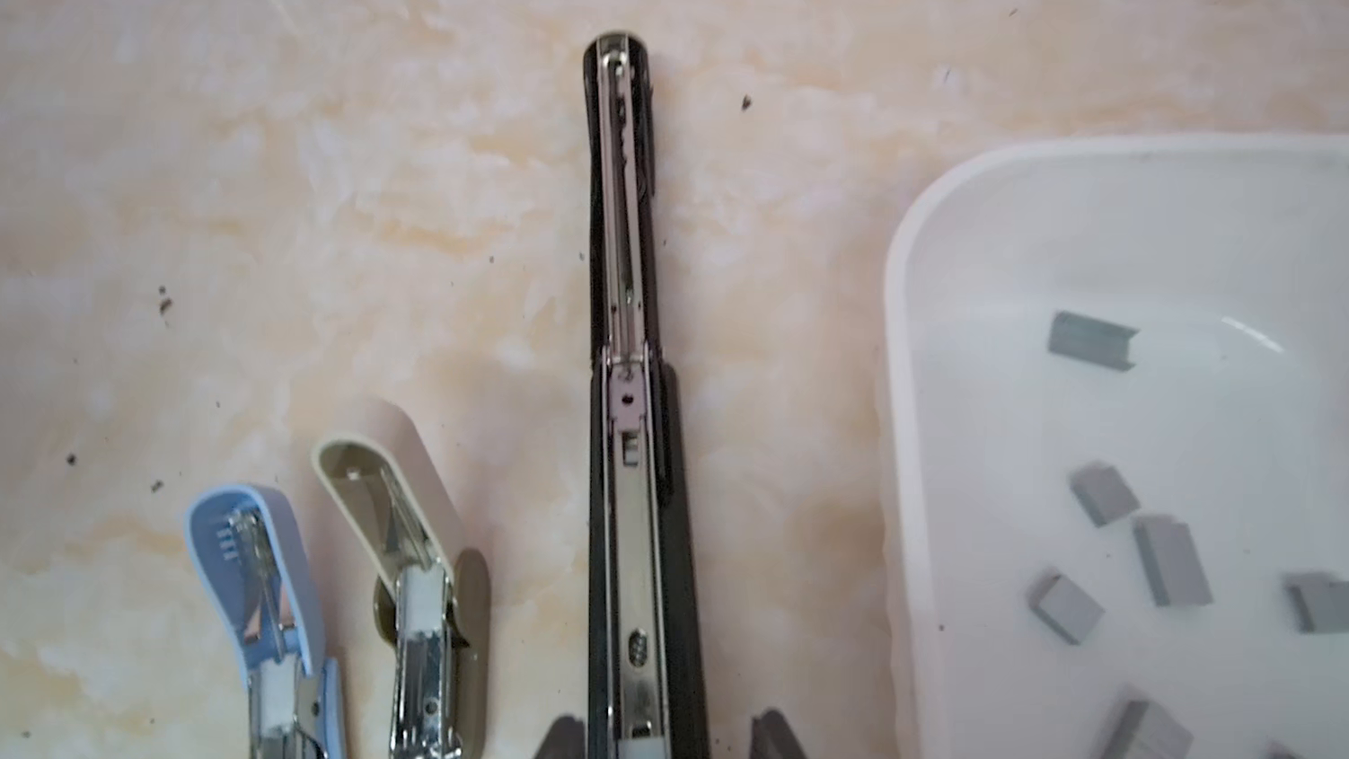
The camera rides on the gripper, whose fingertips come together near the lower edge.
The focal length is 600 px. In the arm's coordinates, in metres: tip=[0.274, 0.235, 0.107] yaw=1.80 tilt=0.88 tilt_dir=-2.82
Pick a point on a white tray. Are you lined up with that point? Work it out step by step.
White tray: pixel (1318, 271)
Spot straight below the gripper: (689, 719)
Gap right in the image ≈ 0.192 m
Gap up in the image ≈ 0.112 m
Image right, in the arm's axes = (cos(yaw), sin(yaw)) = (cos(1.80), sin(1.80)) = (-0.227, 0.974)
Image up, in the arm's axes = (-sin(yaw), cos(yaw)) = (-0.974, -0.227)
Move = gap right × image right + gap up × image up = 0.192 × (-0.227, 0.974) + 0.112 × (-0.974, -0.227) = (-0.153, 0.162) m
Goal = tip + move = (0.274, 0.235) + (-0.153, 0.162) = (0.121, 0.397) m
Distance to move = √((-0.153)² + 0.162²) = 0.223 m
Lined up (within 0.02 m)? 0.223 ≥ 0.02, so no
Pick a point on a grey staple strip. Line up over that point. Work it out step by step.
Grey staple strip: pixel (1084, 339)
Spot straight below the gripper: (689, 719)
Gap right in the image ≈ 0.140 m
Gap up in the image ≈ 0.110 m
Image right, in the arm's axes = (cos(yaw), sin(yaw)) = (cos(1.80), sin(1.80)) = (-0.227, 0.974)
Image up, in the arm's axes = (-sin(yaw), cos(yaw)) = (-0.974, -0.227)
Move = gap right × image right + gap up × image up = 0.140 × (-0.227, 0.974) + 0.110 × (-0.974, -0.227) = (-0.139, 0.111) m
Goal = tip + move = (0.274, 0.235) + (-0.139, 0.111) = (0.135, 0.346) m
Distance to move = √((-0.139)² + 0.111²) = 0.178 m
Lined up before moving (within 0.02 m)? 0.178 ≥ 0.02, so no
